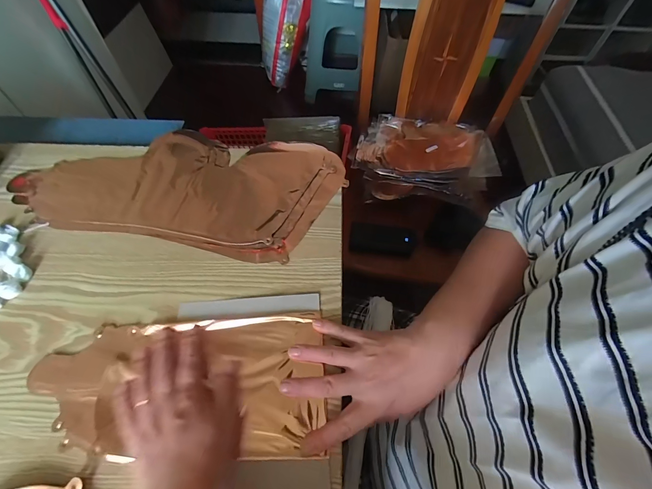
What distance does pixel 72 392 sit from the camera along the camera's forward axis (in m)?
0.312

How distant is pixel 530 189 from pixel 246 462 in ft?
1.328

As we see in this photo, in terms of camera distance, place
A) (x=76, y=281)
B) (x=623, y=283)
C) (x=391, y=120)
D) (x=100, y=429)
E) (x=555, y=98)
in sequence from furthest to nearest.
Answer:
(x=555, y=98), (x=391, y=120), (x=76, y=281), (x=100, y=429), (x=623, y=283)

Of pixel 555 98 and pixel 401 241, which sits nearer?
pixel 401 241

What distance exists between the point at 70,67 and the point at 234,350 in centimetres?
115.5

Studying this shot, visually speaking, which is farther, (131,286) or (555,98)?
(555,98)

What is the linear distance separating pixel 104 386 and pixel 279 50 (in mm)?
2059

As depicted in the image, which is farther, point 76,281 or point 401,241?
point 401,241

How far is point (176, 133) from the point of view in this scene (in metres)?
0.516

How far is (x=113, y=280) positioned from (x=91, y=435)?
0.550 ft

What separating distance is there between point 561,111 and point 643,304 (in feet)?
5.666

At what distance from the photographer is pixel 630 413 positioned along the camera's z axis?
16.9 centimetres

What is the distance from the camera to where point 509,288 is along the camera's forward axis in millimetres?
316

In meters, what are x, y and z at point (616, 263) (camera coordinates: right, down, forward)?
(0.196, 0.013, 0.211)

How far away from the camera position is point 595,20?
70.70 inches

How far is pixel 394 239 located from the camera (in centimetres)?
78.6

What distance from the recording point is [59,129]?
21.94 inches

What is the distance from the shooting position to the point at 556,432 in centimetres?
19.2

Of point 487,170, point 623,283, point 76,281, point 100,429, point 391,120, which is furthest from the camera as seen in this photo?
point 391,120

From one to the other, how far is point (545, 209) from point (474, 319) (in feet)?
0.430

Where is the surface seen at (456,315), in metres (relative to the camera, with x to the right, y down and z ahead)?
(0.129, 0.070, 0.307)

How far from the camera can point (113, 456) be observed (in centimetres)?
28.0

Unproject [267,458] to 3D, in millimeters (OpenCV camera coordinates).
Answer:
(-54, 196, 280)
